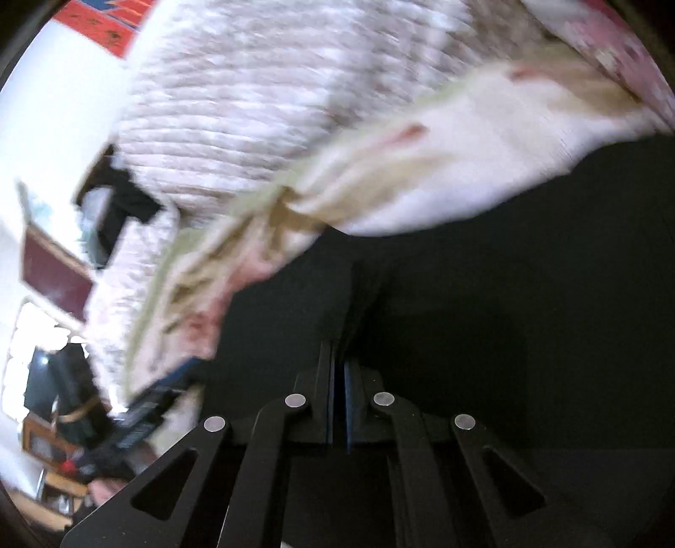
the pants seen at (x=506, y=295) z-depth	107 mm
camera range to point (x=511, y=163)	143 mm
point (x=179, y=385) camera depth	182 mm
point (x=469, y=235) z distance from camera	134 mm
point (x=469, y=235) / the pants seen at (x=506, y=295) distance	44 mm
